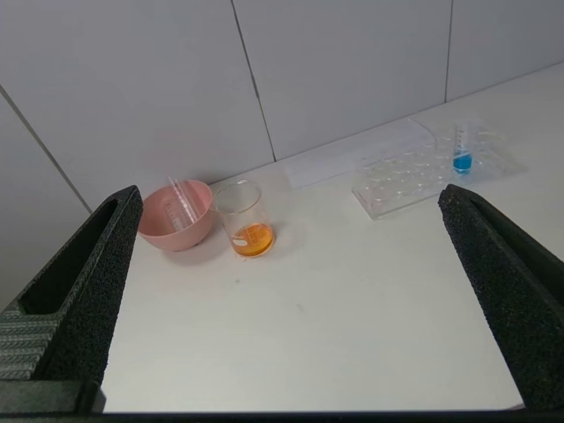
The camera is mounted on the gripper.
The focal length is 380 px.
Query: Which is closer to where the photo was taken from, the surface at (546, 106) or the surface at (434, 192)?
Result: The surface at (434, 192)
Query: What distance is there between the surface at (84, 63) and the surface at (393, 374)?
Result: Around 25.3 in
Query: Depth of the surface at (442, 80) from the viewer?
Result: Around 31.7 in
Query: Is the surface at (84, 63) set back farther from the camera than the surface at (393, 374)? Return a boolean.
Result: True
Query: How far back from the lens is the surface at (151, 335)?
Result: Around 21.9 in
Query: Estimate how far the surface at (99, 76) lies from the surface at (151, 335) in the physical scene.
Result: Around 16.9 in
